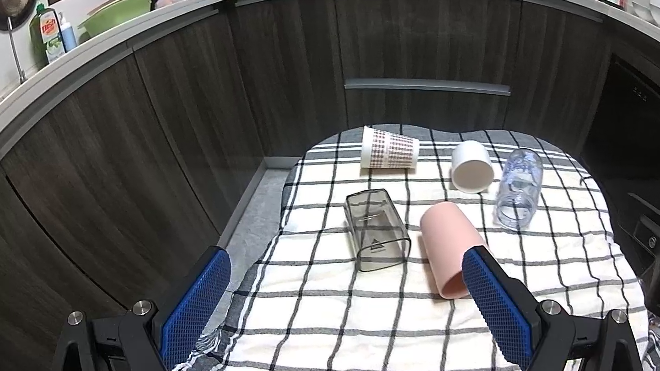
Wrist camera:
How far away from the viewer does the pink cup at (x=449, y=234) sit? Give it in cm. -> 29.8cm
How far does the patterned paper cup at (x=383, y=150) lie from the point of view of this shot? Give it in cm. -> 44.8cm
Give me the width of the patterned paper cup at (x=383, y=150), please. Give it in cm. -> 5.7cm
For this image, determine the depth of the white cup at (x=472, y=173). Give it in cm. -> 40.1cm
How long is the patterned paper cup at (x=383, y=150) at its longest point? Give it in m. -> 0.094m
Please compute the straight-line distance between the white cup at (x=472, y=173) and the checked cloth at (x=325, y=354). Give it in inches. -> 12.8in
